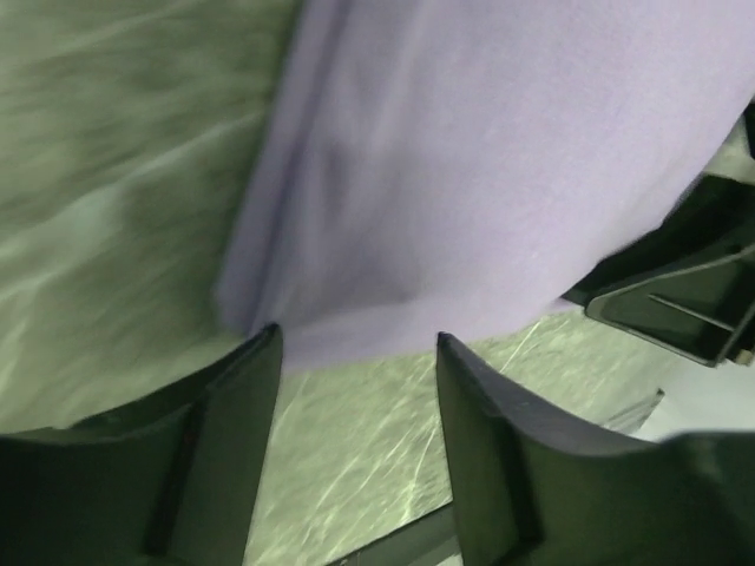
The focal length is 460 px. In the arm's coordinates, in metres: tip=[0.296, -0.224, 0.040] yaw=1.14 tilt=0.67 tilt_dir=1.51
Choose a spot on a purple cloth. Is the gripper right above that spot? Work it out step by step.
Purple cloth: at (465, 152)
Spot straight below the gripper: (328, 311)
Gap right in the image ~ 0.050 m
Gap up in the image ~ 0.048 m
Image right, in the arm's axes = (cos(yaw), sin(yaw)) = (cos(1.14), sin(1.14)) = (0.418, 0.909)
Image up, in the arm's axes = (-sin(yaw), cos(yaw)) = (-0.909, 0.418)
Move = gap right * image right + gap up * image up = 0.050 * (0.418, 0.909) + 0.048 * (-0.909, 0.418) = (-0.023, 0.066) m
New position = tip + move = (0.296, -0.224) + (-0.023, 0.066) = (0.273, -0.158) m
Length of the move = sqrt((-0.023)**2 + 0.066**2) = 0.070 m
Lined up (within 0.02 m)? 0.070 >= 0.02, so no
